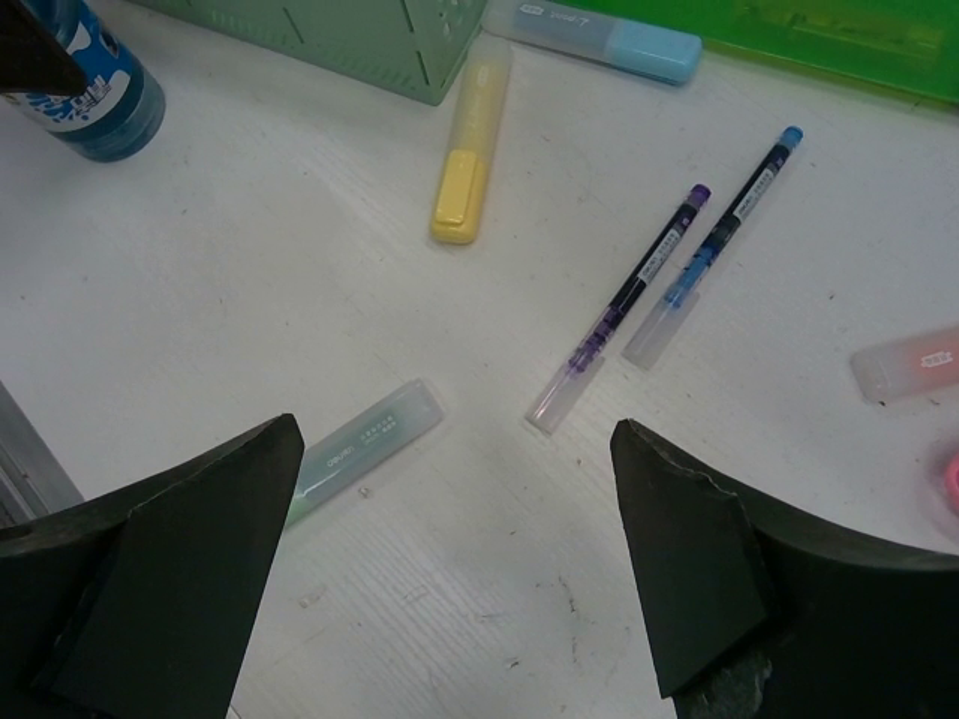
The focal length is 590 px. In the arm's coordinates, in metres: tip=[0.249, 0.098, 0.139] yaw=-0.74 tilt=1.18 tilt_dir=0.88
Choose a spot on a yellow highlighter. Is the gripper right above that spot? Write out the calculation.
Yellow highlighter: pixel (460, 195)
Spot straight below the gripper: (496, 481)
Gap right in the picture ≈ -0.016 m
Gap up in the picture ≈ 0.137 m
Picture right, in the arm's axes = (cos(yaw), sin(yaw)) = (cos(-0.74), sin(-0.74)) = (0.738, -0.674)
Picture up, in the arm's axes = (-sin(yaw), cos(yaw)) = (0.674, 0.738)
Move = gap right * picture right + gap up * picture up = -0.016 * (0.738, -0.674) + 0.137 * (0.674, 0.738) = (0.081, 0.112) m
Goal = tip + move = (0.249, 0.098) + (0.081, 0.112) = (0.330, 0.210) m
Length of the move = sqrt(0.081^2 + 0.112^2) = 0.138 m
Lined up (within 0.02 m)? 0.138 >= 0.02, so no
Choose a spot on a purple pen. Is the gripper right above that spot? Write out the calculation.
Purple pen: pixel (585, 363)
Spot straight below the gripper: (496, 481)
Gap right in the picture ≈ 0.041 m
Gap up in the picture ≈ 0.053 m
Picture right, in the arm's axes = (cos(yaw), sin(yaw)) = (cos(-0.74), sin(-0.74)) = (0.738, -0.674)
Picture up, in the arm's axes = (-sin(yaw), cos(yaw)) = (0.674, 0.738)
Move = gap right * picture right + gap up * picture up = 0.041 * (0.738, -0.674) + 0.053 * (0.674, 0.738) = (0.066, 0.011) m
Goal = tip + move = (0.249, 0.098) + (0.066, 0.011) = (0.315, 0.109) m
Length of the move = sqrt(0.066^2 + 0.011^2) = 0.067 m
Lined up (within 0.02 m)? 0.067 >= 0.02, so no
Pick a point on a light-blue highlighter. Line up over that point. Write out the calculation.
Light-blue highlighter: pixel (640, 48)
Spot straight below the gripper: (496, 481)
Gap right in the picture ≈ 0.076 m
Gap up in the picture ≈ 0.215 m
Picture right, in the arm's axes = (cos(yaw), sin(yaw)) = (cos(-0.74), sin(-0.74)) = (0.738, -0.674)
Picture up, in the arm's axes = (-sin(yaw), cos(yaw)) = (0.674, 0.738)
Move = gap right * picture right + gap up * picture up = 0.076 * (0.738, -0.674) + 0.215 * (0.674, 0.738) = (0.201, 0.107) m
Goal = tip + move = (0.249, 0.098) + (0.201, 0.107) = (0.450, 0.205) m
Length of the move = sqrt(0.201^2 + 0.107^2) = 0.228 m
Already lined up (within 0.02 m)? 0.228 >= 0.02, so no
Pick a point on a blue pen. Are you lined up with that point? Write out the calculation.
Blue pen: pixel (681, 298)
Spot straight below the gripper: (496, 481)
Gap right in the picture ≈ 0.087 m
Gap up in the picture ≈ 0.082 m
Picture right, in the arm's axes = (cos(yaw), sin(yaw)) = (cos(-0.74), sin(-0.74)) = (0.738, -0.674)
Picture up, in the arm's axes = (-sin(yaw), cos(yaw)) = (0.674, 0.738)
Move = gap right * picture right + gap up * picture up = 0.087 * (0.738, -0.674) + 0.082 * (0.674, 0.738) = (0.119, 0.002) m
Goal = tip + move = (0.249, 0.098) + (0.119, 0.002) = (0.368, 0.100) m
Length of the move = sqrt(0.119^2 + 0.002^2) = 0.119 m
Lined up (within 0.02 m)? 0.119 >= 0.02, so no
